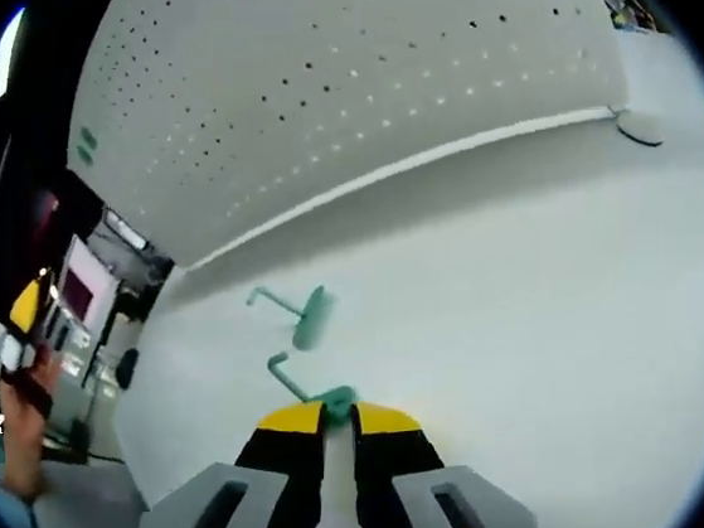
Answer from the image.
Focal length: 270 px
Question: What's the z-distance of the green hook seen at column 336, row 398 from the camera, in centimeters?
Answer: 12.2

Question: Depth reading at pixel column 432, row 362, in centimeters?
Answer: 11.4

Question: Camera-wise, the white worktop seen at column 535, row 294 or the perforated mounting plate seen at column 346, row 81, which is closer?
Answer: white worktop

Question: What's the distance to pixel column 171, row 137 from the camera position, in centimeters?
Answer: 23.1

